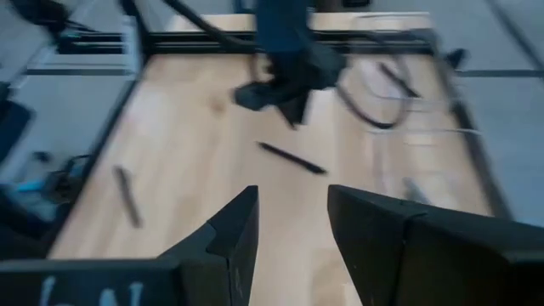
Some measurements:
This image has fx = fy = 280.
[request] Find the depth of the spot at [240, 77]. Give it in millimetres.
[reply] About 670 millimetres.
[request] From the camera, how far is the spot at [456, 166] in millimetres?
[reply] The depth is 498 millimetres.
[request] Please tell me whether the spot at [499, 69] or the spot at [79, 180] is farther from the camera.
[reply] The spot at [499, 69] is farther.
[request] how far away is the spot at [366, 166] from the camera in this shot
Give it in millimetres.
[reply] It's 509 millimetres away.
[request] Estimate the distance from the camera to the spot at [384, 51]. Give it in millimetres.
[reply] It's 686 millimetres away.
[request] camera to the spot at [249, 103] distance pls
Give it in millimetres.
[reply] The camera is 348 millimetres from the spot at [249, 103].
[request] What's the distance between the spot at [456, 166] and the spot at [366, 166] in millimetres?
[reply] I get 163 millimetres.
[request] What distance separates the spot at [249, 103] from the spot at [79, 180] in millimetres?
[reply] 388 millimetres or so.
